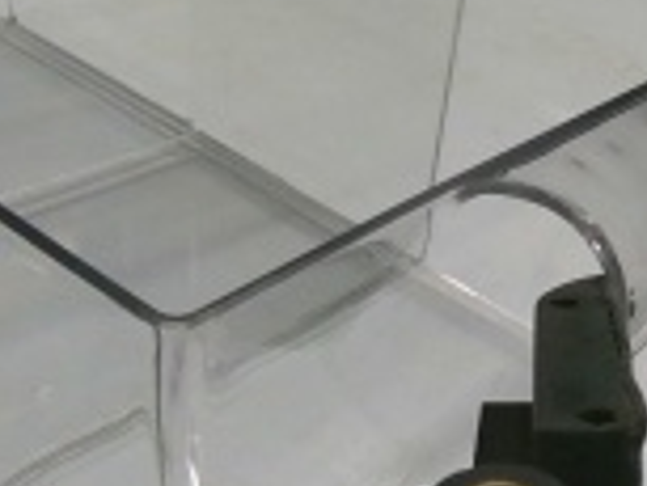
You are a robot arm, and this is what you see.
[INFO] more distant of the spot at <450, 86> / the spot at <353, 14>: the spot at <450, 86>
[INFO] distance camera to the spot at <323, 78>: 8.5 inches
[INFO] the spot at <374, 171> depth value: 9.7 inches
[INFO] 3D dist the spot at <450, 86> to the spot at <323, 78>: 1.5 inches
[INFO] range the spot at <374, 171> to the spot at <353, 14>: 2.0 inches
